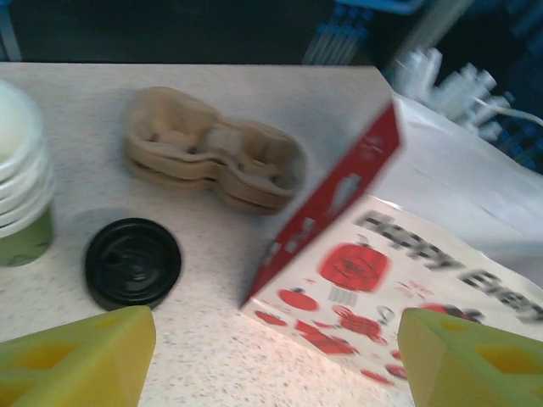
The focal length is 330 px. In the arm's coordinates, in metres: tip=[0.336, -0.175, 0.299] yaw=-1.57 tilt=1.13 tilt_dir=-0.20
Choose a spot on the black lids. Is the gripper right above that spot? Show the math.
Black lids: at (132, 261)
Going straight down, the gripper lands at: (162, 399)
Offset right in the picture ≈ -0.056 m
Offset up in the picture ≈ 0.115 m
Picture right, in the arm's axes = (cos(yaw), sin(yaw)) = (cos(-1.57), sin(-1.57)) = (0.001, -1.000)
Picture up, in the arm's axes = (-sin(yaw), cos(yaw)) = (1.000, 0.001)
Move = offset right × picture right + offset up × picture up = -0.056 × (0.001, -1.000) + 0.115 × (1.000, 0.001) = (0.115, 0.056) m
Target = tip + move = (0.336, -0.175) + (0.115, 0.056) = (0.451, -0.119) m
Distance to move = √(0.115² + 0.056²) = 0.128 m
Lined up (within 0.02 m)? 0.128 ≥ 0.02, so no
